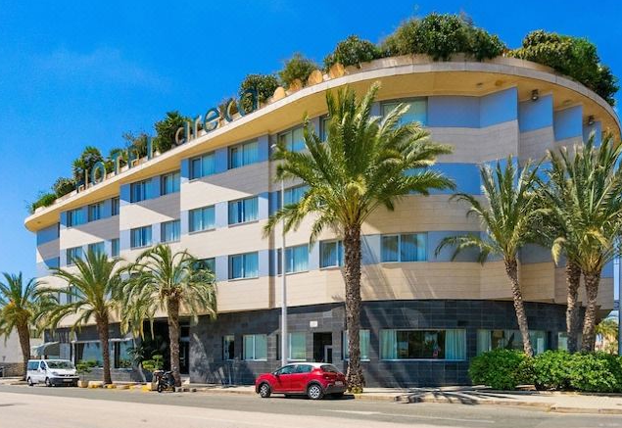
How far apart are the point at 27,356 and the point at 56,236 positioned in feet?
39.0

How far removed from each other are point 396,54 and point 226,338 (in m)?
19.0

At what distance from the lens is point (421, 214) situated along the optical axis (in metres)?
29.9

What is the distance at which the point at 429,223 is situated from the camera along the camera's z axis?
2971 centimetres

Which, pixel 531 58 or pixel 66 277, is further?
pixel 66 277

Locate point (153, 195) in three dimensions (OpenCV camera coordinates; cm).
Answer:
(-1114, -130, 4483)

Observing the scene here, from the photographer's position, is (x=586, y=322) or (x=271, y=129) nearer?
(x=586, y=322)

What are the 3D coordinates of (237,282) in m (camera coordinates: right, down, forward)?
(-4.26, 4.00, 36.49)

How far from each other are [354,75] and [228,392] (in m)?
16.6

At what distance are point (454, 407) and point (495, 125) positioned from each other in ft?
50.0

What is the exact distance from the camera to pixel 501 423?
50.9 feet

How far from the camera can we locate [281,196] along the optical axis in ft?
103

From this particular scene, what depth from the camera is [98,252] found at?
44842 mm

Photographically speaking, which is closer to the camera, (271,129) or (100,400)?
(100,400)

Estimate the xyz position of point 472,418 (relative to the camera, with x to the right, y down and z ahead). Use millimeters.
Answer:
(4403, 5572, 16703)

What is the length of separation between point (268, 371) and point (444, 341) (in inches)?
416

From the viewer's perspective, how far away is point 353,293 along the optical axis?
87.9 ft

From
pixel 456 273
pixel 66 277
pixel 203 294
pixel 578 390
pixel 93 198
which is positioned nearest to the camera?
pixel 578 390

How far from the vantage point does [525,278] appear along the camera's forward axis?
30162mm

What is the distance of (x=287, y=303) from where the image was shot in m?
33.4

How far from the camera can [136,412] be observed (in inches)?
782

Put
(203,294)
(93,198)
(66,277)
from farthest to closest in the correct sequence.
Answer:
(93,198) → (66,277) → (203,294)

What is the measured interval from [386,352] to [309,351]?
4856mm
